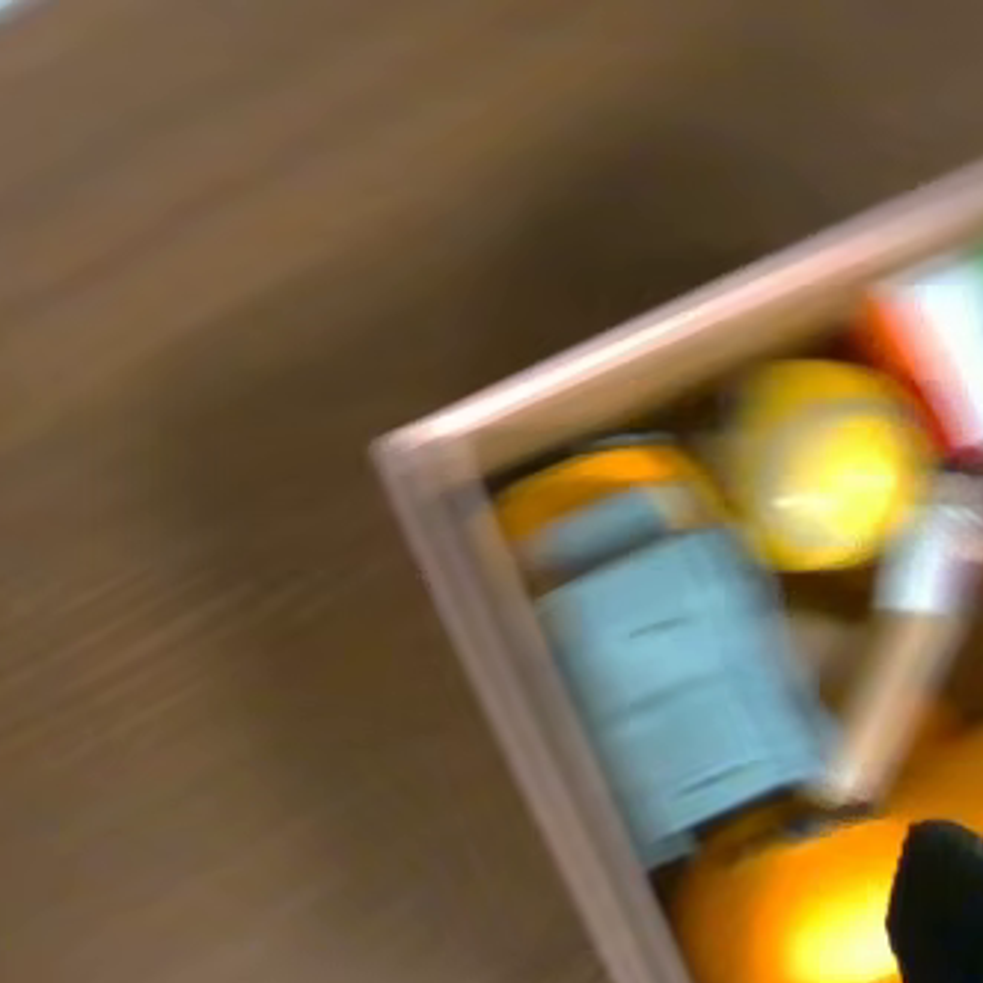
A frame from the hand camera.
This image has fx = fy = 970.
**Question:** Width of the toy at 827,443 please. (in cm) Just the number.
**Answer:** 5.1

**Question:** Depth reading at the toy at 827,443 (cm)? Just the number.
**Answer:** 24.1

